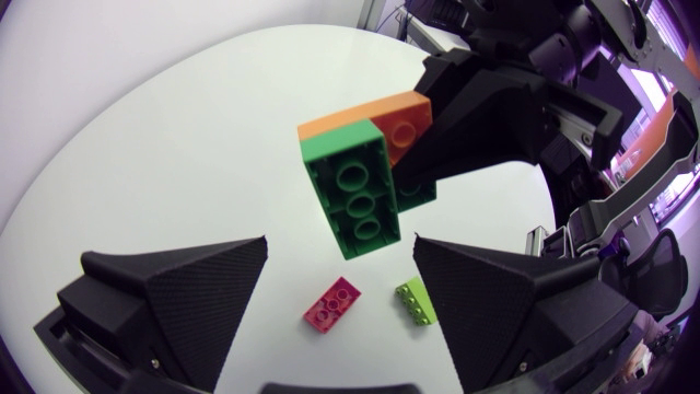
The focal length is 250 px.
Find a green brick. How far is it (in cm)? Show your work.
Location: (343, 153)
Endpoints: (320, 202), (390, 176)
Apparent span = √((390 − 320)² + (202 − 176)²) = 75 px
True span ≈ 3.2 cm
Distance from the camera = focal length × true span ÷ apparent span = 250 × 3.2 ÷ 75 = 10.7 cm
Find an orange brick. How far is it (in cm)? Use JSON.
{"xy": [399, 114], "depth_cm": 10.7}
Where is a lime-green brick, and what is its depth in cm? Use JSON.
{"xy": [411, 290], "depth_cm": 26.0}
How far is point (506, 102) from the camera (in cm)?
8.7
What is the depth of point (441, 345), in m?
0.249
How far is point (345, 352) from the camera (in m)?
0.232
